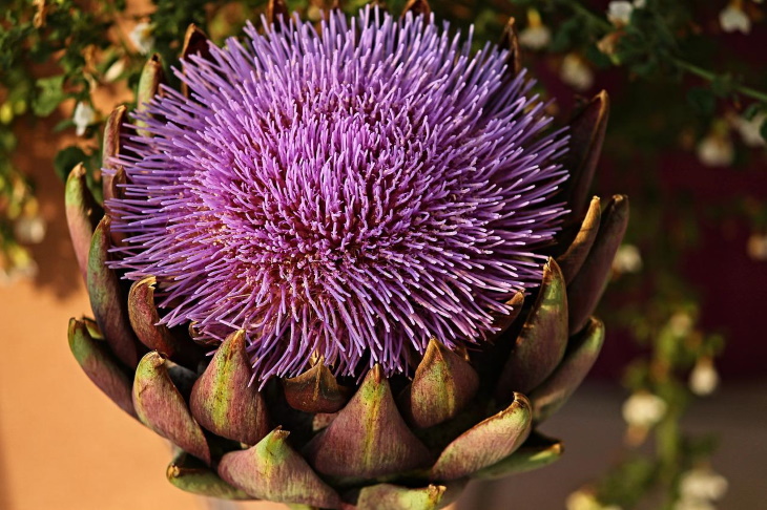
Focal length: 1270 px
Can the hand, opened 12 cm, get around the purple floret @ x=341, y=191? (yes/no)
yes
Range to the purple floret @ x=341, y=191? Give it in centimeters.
It's 27.6 cm away.
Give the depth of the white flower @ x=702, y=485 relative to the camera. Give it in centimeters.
The depth is 39.0 cm.
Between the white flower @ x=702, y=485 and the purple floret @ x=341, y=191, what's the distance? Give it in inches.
7.0 in or so.
